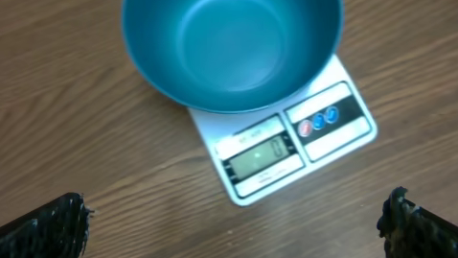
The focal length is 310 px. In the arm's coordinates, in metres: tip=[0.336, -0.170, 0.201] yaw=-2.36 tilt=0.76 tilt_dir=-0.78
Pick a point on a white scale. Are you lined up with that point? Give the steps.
White scale: pixel (270, 144)
Going straight down, the gripper lands at: (239, 204)
Offset right in the image ≈ 0.028 m
Offset up in the image ≈ 0.052 m
Image right, in the arm's axes = (cos(yaw), sin(yaw)) = (cos(-2.36), sin(-2.36)) = (-0.710, -0.704)
Image up, in the arm's axes = (-sin(yaw), cos(yaw)) = (0.704, -0.710)
Move = offset right · image right + offset up · image up = 0.028 · (-0.710, -0.704) + 0.052 · (0.704, -0.710) = (0.017, -0.057) m
New position = tip + move = (0.336, -0.170) + (0.017, -0.057) = (0.353, -0.227) m
Length of the move = √(0.017² + (-0.057)²) = 0.059 m
Lined up (within 0.02 m)? 0.059 ≥ 0.02, so no
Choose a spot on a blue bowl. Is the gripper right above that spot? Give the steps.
Blue bowl: pixel (232, 5)
Going straight down, the gripper lands at: (239, 204)
Offset right in the image ≈ -0.008 m
Offset up in the image ≈ 0.185 m
Image right, in the arm's axes = (cos(yaw), sin(yaw)) = (cos(-2.36), sin(-2.36)) = (-0.710, -0.704)
Image up, in the arm's axes = (-sin(yaw), cos(yaw)) = (0.704, -0.710)
Move = offset right · image right + offset up · image up = -0.008 · (-0.710, -0.704) + 0.185 · (0.704, -0.710) = (0.136, -0.126) m
New position = tip + move = (0.336, -0.170) + (0.136, -0.126) = (0.472, -0.296) m
Length of the move = √(0.136² + (-0.126)²) = 0.185 m
Lined up (within 0.02 m)? 0.185 ≥ 0.02, so no
